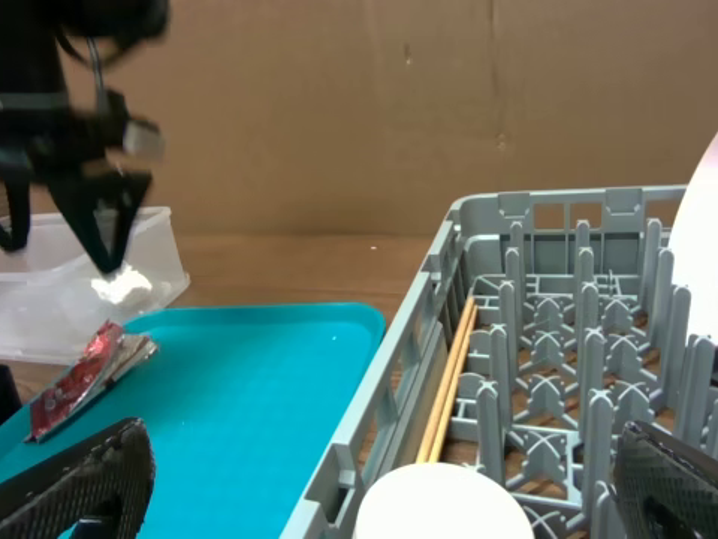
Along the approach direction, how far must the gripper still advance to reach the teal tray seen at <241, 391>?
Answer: 26.1 cm
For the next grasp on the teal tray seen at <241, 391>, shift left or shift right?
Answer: left
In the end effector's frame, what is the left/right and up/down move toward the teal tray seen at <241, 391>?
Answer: left by 12.1 cm, down by 19.7 cm
